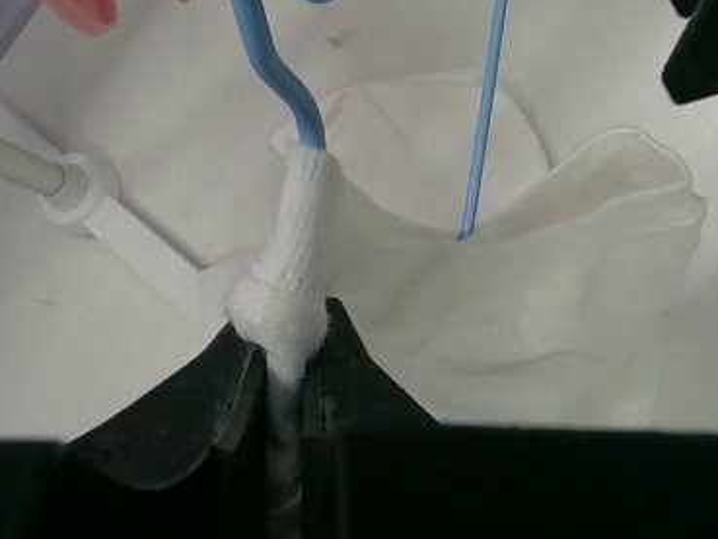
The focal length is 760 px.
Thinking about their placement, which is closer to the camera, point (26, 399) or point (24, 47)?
point (26, 399)

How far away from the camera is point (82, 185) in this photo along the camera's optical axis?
538mm

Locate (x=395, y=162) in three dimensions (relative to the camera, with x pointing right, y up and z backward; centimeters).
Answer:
(2.4, 7.0, -49.6)

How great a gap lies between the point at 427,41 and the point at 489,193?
11.6 cm

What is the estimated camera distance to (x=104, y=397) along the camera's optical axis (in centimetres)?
54.2

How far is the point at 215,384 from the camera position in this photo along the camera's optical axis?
99mm

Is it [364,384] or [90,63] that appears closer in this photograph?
[364,384]

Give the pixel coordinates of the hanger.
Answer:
[275,67]

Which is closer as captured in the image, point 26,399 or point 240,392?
point 240,392

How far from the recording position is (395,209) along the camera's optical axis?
0.491 metres

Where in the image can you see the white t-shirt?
(522, 255)

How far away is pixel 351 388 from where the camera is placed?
0.099 m

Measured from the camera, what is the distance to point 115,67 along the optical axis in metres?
0.586

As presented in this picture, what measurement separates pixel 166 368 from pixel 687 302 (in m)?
0.335

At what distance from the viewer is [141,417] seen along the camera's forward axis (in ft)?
0.284

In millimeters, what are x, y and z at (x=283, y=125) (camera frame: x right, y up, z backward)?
(-54, 101, -529)

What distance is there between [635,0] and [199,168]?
1.018ft

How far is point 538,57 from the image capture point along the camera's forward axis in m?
0.478

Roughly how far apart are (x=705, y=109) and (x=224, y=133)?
314mm
